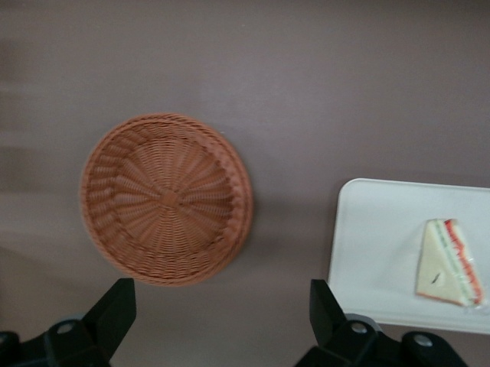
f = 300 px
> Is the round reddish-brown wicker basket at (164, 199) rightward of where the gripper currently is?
No
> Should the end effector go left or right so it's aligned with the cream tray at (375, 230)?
Right
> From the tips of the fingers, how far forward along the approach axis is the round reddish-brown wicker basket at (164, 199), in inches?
14.5 inches
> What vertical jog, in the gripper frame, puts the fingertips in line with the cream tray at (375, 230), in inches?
3.3 inches down
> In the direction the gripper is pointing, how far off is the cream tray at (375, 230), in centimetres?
35.5 centimetres
